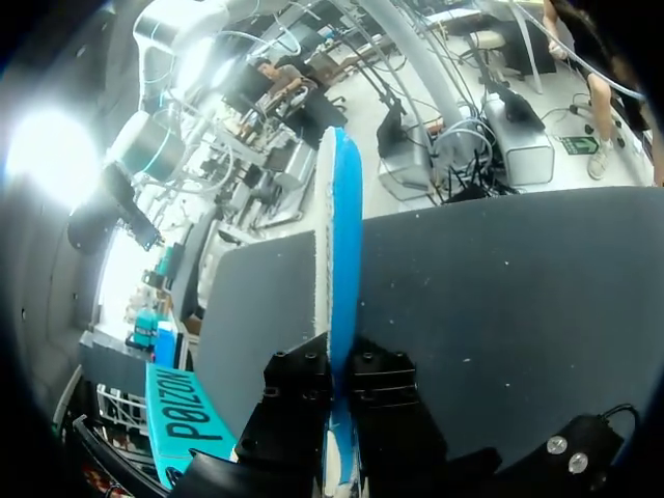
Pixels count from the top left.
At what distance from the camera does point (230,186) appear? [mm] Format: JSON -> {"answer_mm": 3145}
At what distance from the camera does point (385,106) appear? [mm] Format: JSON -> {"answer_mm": 1708}
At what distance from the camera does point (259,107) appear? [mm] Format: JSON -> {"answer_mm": 1641}
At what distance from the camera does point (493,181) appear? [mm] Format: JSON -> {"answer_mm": 726}
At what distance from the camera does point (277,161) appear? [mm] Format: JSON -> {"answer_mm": 1725}
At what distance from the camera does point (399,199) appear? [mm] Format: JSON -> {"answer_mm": 1019}
